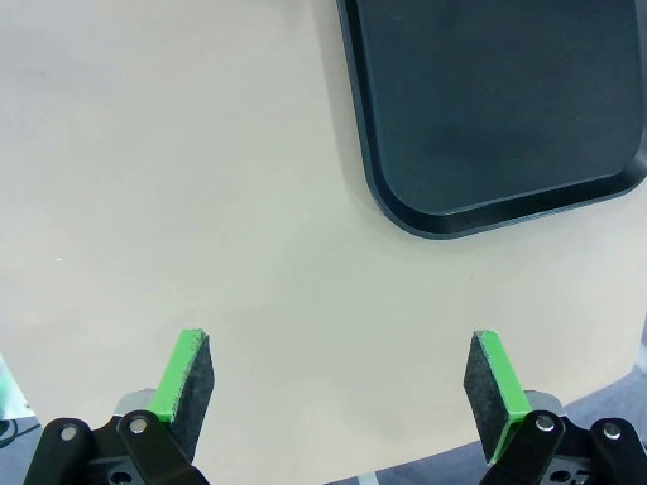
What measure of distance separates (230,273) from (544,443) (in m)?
0.255

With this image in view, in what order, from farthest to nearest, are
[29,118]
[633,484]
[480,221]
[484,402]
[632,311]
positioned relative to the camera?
[632,311] > [480,221] > [29,118] > [484,402] > [633,484]

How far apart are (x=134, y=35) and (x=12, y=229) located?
161 mm

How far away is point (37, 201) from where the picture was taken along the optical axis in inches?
10.65

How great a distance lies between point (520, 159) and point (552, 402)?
0.246 metres

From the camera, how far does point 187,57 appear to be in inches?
10.03

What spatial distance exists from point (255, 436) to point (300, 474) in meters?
0.067

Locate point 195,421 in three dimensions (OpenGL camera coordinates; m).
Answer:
(-0.034, -0.047, -0.111)

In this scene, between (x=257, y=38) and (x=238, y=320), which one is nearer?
(x=257, y=38)

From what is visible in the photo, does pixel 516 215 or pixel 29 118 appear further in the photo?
pixel 516 215

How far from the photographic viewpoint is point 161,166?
27.6 centimetres

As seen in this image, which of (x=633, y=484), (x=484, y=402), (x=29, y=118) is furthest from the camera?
(x=29, y=118)

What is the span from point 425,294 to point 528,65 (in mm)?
187

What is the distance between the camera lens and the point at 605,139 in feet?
1.016

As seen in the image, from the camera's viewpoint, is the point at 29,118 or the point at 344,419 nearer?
the point at 29,118

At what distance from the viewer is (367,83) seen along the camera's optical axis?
0.272 metres

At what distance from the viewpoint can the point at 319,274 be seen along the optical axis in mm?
319

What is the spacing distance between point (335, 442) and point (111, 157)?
0.297 m

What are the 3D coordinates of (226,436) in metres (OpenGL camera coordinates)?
(-0.084, -0.166, -0.362)

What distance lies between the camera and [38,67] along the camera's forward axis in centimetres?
24.0

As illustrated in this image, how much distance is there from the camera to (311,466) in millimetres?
388

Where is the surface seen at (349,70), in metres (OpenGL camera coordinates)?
(0.015, 0.105, -0.263)

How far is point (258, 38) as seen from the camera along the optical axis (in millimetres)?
257
